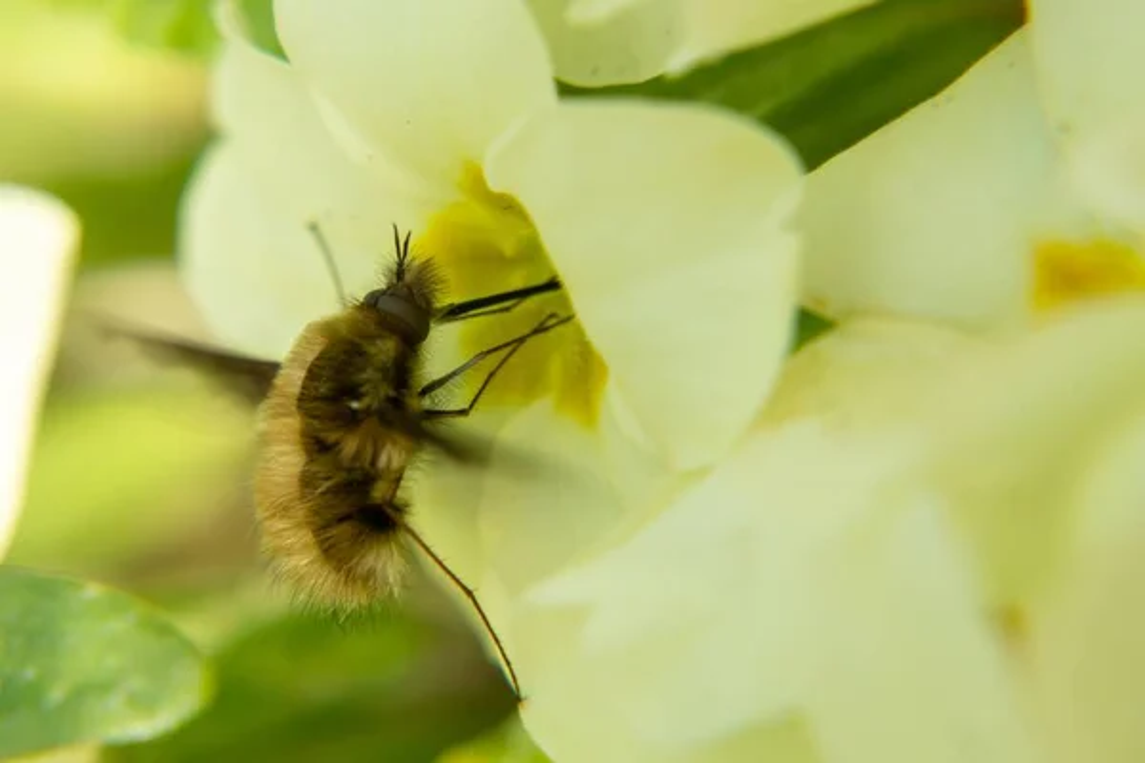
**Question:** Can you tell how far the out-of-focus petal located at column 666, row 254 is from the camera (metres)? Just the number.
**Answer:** 0.061

